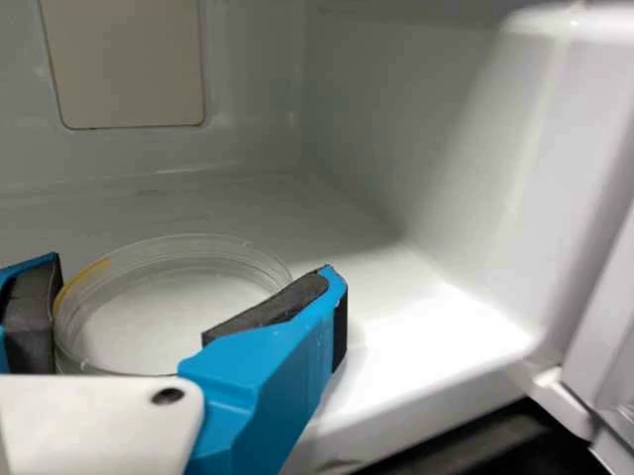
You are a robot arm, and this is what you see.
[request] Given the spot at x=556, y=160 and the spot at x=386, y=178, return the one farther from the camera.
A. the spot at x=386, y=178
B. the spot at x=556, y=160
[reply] A
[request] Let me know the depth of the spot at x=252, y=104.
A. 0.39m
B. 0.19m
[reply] A
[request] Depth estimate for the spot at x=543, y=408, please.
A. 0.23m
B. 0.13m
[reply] A
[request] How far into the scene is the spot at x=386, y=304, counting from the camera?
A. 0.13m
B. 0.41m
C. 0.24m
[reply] C
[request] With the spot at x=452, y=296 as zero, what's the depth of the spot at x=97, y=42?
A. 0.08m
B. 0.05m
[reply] A
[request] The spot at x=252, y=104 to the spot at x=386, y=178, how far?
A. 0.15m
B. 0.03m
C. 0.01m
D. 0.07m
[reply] A
